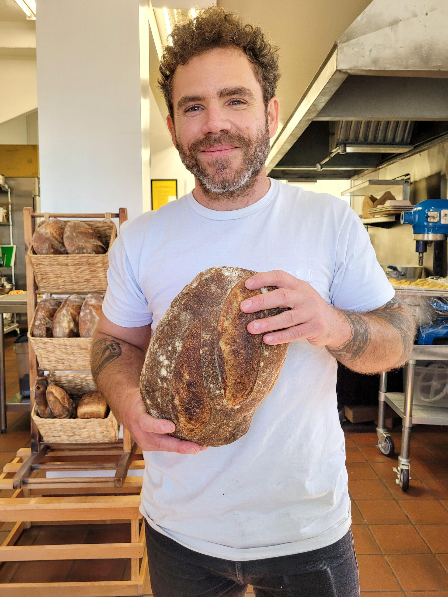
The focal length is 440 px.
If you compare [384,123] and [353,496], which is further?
[384,123]

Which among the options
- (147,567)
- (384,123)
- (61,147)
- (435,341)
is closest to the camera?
(147,567)

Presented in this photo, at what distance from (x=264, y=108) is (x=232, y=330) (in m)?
0.60

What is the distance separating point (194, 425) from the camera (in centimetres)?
82

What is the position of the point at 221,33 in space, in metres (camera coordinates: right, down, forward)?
(0.00, -0.61, 1.02)

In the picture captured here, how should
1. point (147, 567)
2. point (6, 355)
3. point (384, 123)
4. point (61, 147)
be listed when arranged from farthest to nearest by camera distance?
point (6, 355), point (384, 123), point (61, 147), point (147, 567)

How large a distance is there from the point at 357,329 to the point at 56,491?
2.22 metres

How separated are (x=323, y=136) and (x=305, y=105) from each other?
1917 mm

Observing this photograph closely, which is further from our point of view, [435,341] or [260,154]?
[435,341]

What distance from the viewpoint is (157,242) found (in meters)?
1.06

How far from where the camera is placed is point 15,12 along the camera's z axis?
327 cm

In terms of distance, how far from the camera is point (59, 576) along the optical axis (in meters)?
1.90

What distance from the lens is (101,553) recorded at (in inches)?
70.6

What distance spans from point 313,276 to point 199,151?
1.27 ft

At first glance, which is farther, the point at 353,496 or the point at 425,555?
the point at 353,496

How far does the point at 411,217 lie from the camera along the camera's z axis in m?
3.23

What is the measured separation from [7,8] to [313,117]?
2.37 meters

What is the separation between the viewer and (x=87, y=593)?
1.77 meters

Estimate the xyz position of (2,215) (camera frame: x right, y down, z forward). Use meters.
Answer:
(-3.47, -1.31, 6.86)

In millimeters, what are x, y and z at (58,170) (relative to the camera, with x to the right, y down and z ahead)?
(-842, -650, 2227)

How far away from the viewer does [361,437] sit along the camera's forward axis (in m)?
3.23

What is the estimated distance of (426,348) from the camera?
2.51m

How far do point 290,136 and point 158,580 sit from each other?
127 inches
